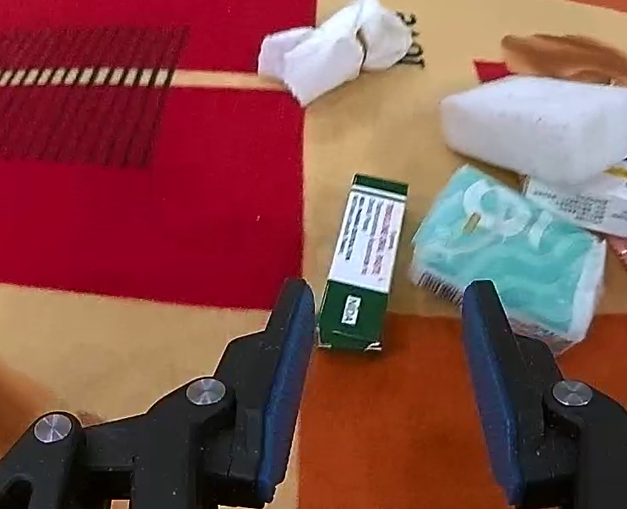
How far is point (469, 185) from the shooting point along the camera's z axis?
204mm

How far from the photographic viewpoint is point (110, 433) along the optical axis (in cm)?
8.2

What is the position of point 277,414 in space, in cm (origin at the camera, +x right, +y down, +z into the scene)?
(-0.6, 2.7, 8.4)

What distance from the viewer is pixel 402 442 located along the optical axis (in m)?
0.18

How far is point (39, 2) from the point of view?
0.998ft

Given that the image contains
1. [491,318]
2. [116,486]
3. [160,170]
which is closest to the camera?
[116,486]

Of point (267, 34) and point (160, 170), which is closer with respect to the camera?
point (160, 170)

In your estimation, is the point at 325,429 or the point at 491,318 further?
the point at 325,429

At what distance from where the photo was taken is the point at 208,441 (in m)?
0.08

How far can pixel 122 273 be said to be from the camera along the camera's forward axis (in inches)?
8.32

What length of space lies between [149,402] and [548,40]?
325 mm

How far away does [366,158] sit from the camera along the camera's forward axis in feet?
0.82

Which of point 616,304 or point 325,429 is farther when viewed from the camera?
point 616,304

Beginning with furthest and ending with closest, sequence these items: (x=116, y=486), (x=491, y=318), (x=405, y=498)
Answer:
1. (x=405, y=498)
2. (x=491, y=318)
3. (x=116, y=486)

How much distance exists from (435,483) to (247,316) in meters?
0.10

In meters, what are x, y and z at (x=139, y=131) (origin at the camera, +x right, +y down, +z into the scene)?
(-0.090, -0.060, 0.250)

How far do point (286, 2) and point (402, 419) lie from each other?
10.29 inches

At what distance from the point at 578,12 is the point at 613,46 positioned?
0.04 metres

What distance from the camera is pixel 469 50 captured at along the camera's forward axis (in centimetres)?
29.7

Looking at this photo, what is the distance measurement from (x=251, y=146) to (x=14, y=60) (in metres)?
0.17

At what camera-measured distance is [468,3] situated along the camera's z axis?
0.32 meters

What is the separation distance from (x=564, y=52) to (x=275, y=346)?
0.31 m

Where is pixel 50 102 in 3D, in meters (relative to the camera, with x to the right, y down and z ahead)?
(-0.150, -0.078, 0.256)
